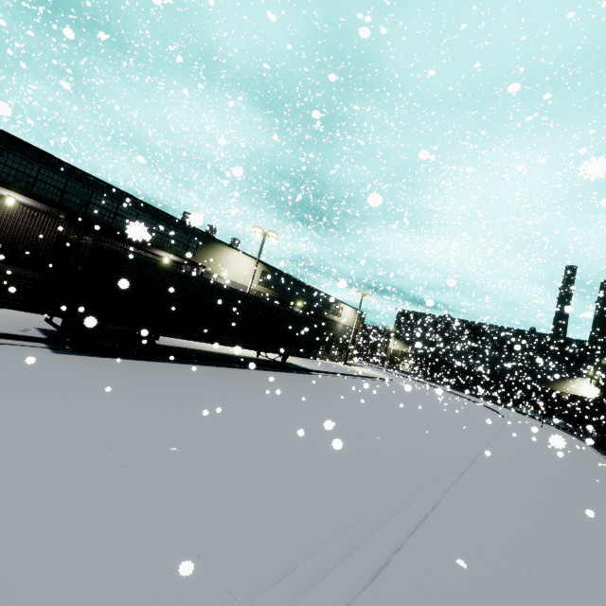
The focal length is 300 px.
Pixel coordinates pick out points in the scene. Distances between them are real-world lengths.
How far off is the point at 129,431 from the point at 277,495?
3.13 m

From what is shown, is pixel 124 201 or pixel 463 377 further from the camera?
pixel 463 377

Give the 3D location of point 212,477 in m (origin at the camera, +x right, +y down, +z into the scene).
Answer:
(-1.50, 2.90, 5.03)

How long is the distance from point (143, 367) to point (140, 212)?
13084 mm

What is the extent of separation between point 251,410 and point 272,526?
17.3 feet

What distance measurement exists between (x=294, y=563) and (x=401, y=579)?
4.12 ft

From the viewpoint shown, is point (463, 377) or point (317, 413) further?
point (463, 377)

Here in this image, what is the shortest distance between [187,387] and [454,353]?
7368 cm

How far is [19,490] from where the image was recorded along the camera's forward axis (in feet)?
11.9

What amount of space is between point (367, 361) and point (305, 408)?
61.8 metres

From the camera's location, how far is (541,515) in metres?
6.66

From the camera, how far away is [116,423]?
600cm

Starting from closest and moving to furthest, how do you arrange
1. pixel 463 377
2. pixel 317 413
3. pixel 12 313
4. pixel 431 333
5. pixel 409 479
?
pixel 409 479 → pixel 317 413 → pixel 12 313 → pixel 463 377 → pixel 431 333

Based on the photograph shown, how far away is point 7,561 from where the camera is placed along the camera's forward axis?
274cm

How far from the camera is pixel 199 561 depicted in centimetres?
331

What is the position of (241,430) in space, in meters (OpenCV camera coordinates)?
(-1.51, 3.14, 7.48)

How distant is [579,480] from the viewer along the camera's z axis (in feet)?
35.9

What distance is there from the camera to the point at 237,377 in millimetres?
13664

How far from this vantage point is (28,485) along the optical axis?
12.3ft

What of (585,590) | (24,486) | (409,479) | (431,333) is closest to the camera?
(24,486)

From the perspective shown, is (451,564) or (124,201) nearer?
(451,564)

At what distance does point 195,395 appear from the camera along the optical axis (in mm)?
9281

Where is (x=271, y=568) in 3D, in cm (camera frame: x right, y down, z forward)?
(-37, 306, 350)
